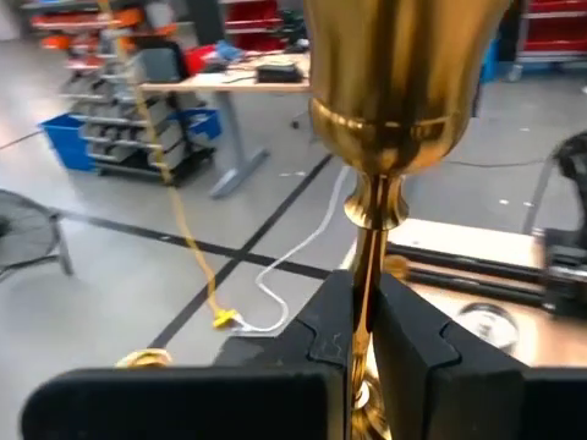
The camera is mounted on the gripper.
Question: From this vantage point, how far off is the point at column 9, row 375?
A) 0.20 meters B) 0.41 meters C) 1.78 meters D) 0.86 meters
Answer: C

Question: checking depth order, the point at column 402, row 78 or the point at column 475, row 166 nearer the camera?
A) the point at column 475, row 166 B) the point at column 402, row 78
Answer: B

Question: which is deeper the point at column 251, row 282 or the point at column 88, row 22
A) the point at column 251, row 282 B) the point at column 88, row 22
Answer: B

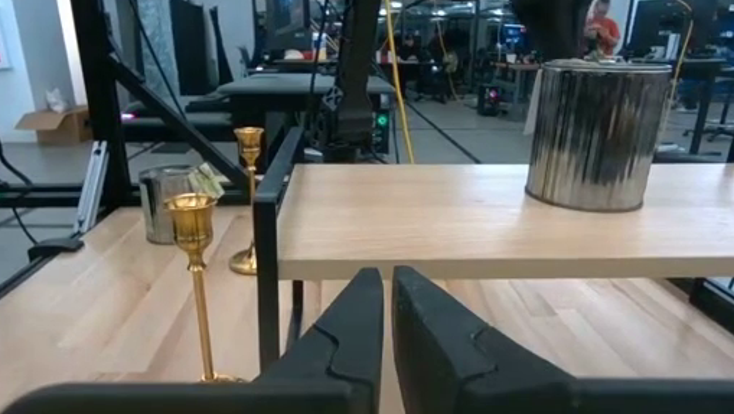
Question: From this vantage point, how far off is the point at column 655, row 211?
A) 1.52 meters B) 0.32 meters C) 0.69 meters
Answer: B

Question: checking depth order, the point at column 447, row 65 or the point at column 46, row 277 nearer the camera?
A) the point at column 46, row 277 B) the point at column 447, row 65
Answer: A

Question: which is deeper the point at column 540, row 165 or the point at column 167, row 358
A) the point at column 167, row 358 B) the point at column 540, row 165
Answer: A

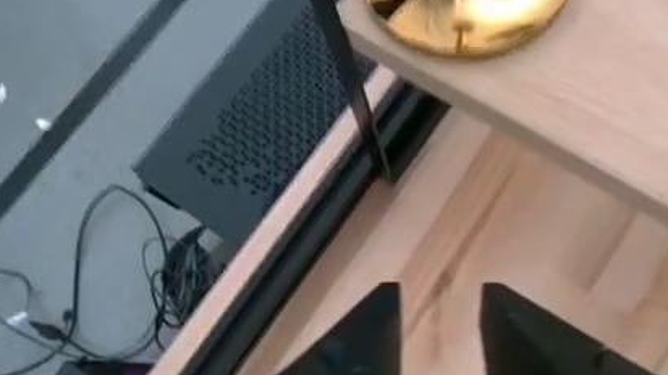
Question: From this vantage point, how far off is the point at column 605, row 37?
A) 0.32 meters B) 0.15 meters
Answer: B

Question: checking depth order, the point at column 126, row 99 or the point at column 330, row 317 nearer the camera?
A) the point at column 330, row 317 B) the point at column 126, row 99
Answer: A

Question: which is deeper the point at column 581, row 290 or the point at column 89, row 249
A) the point at column 89, row 249 B) the point at column 581, row 290
Answer: A

